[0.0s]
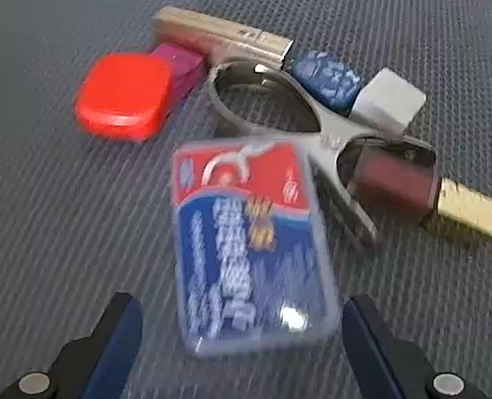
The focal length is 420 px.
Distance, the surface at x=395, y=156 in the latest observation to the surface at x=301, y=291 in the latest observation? 0.100 metres
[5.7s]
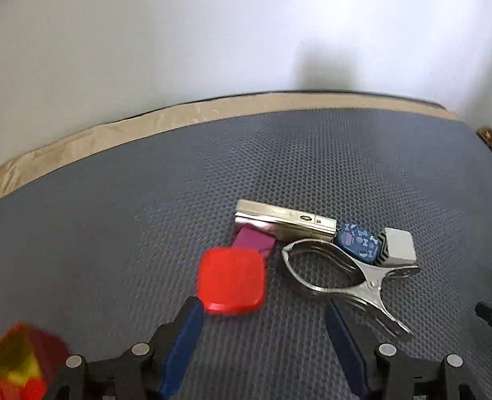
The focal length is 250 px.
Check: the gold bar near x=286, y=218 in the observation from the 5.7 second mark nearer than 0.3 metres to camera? Yes
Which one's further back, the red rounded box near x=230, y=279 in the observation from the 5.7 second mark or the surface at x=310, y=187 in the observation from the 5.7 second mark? The surface at x=310, y=187 in the observation from the 5.7 second mark
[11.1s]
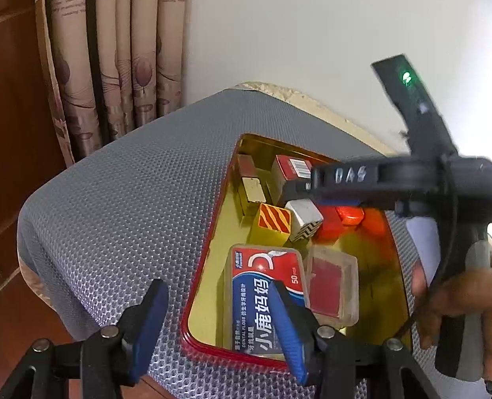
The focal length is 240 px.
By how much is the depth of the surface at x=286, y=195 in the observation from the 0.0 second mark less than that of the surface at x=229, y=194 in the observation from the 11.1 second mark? 0.107 metres
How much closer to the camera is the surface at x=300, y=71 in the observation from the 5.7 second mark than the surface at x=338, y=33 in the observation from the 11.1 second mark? 0.090 metres
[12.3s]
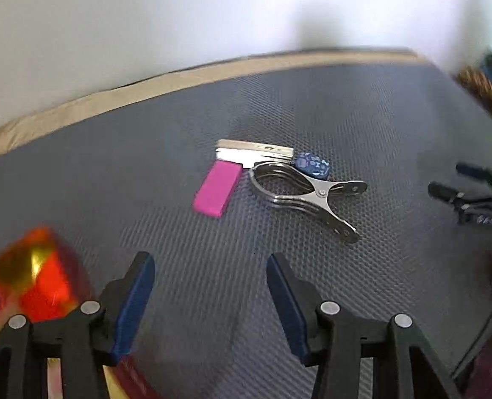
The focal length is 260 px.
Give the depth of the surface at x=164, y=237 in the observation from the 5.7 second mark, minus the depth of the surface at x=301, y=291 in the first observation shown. 0.053 metres
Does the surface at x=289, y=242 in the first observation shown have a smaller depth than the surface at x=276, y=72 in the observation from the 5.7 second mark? Yes
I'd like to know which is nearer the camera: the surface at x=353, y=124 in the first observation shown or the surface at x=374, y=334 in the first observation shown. The surface at x=374, y=334 in the first observation shown
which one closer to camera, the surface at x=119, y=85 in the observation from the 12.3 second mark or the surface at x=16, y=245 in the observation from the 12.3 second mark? The surface at x=16, y=245 in the observation from the 12.3 second mark
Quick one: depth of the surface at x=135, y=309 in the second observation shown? 0.178 metres
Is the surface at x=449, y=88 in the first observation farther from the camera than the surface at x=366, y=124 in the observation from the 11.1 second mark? No
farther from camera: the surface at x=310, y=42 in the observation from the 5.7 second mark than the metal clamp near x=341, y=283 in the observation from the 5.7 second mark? Yes
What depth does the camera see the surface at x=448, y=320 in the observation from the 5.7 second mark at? 0.158 metres
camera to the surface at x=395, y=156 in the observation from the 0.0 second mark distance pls 0.221 metres
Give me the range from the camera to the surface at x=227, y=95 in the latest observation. 0.382 metres
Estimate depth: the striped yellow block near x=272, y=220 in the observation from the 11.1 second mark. 0.237 metres
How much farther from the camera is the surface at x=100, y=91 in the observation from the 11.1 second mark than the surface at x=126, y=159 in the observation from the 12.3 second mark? 0.232 metres
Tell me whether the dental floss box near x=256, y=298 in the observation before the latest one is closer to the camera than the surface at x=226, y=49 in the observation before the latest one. Yes
